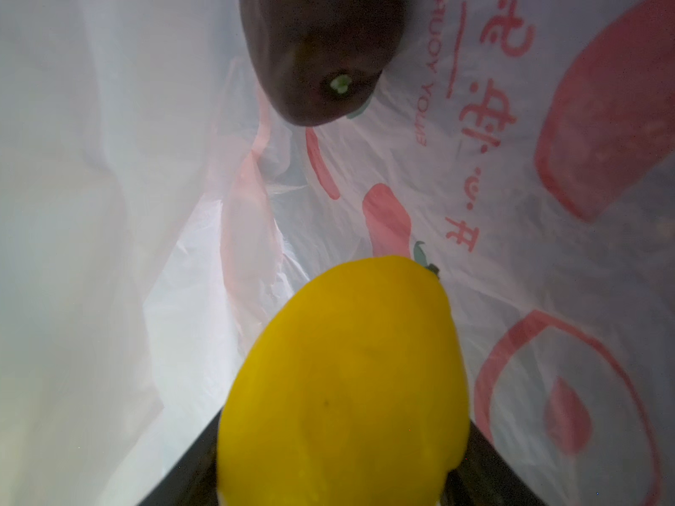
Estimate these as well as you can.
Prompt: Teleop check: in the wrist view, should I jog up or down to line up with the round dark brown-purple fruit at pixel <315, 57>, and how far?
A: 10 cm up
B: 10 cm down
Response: A

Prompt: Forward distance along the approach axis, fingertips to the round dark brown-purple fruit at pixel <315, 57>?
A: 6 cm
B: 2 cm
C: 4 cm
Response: C

